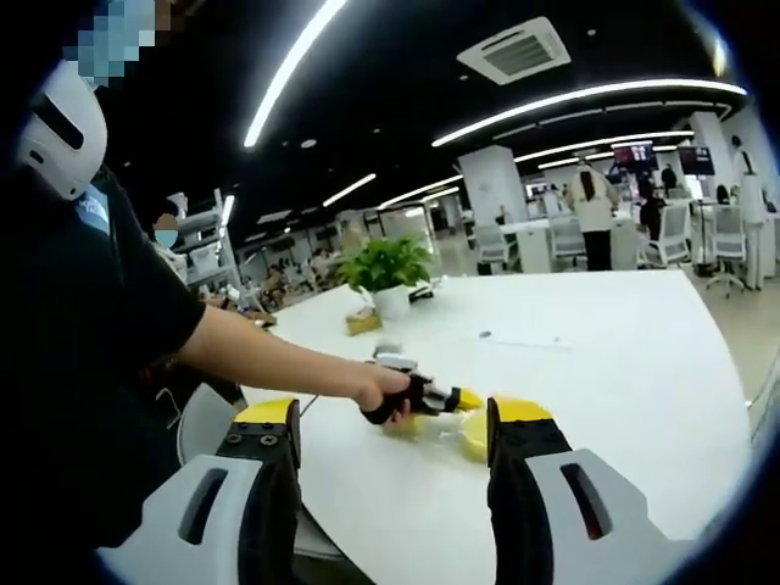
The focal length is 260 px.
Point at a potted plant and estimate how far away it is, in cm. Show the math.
Pixel: (388, 267)
Opposite edges: (371, 292), (416, 243)
Span in pixels = sqrt((416 - 371)^2 + (292 - 243)^2) = 67 px
Actual span ≈ 25.8 cm
Distance = focal length * actual span / span in pixels = 260 * 25.8 / 67 = 100.1 cm
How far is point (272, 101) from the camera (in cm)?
170.8
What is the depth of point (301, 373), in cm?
30.2
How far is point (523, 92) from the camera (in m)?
2.557
